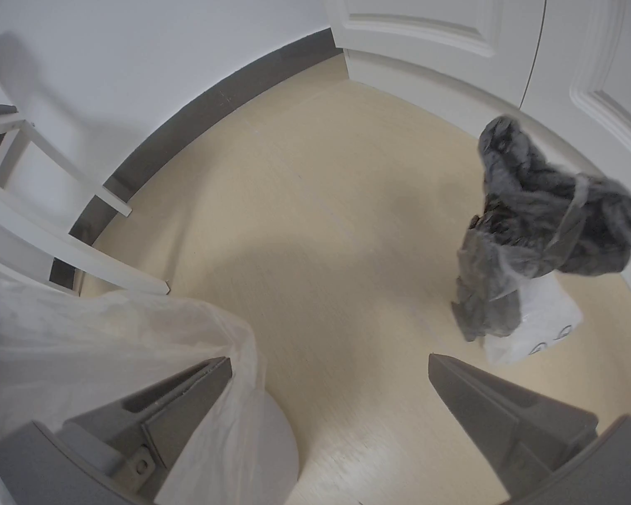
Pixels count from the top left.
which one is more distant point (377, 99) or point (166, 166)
Point (166, 166) is the more distant one.
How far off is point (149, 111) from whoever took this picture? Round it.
Maybe 42 cm.
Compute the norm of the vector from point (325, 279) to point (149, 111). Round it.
Somewhere around 63 cm.
